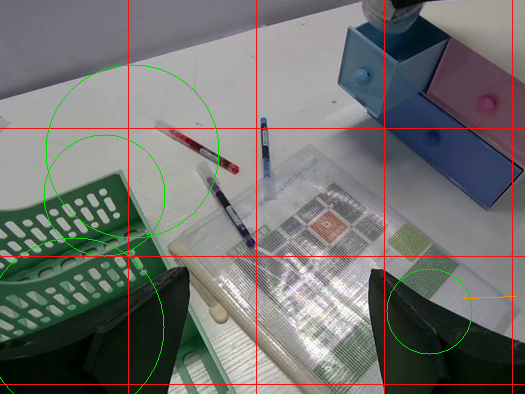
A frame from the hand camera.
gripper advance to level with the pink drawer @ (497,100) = 29 cm.
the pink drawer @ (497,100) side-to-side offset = 23 cm to the right.
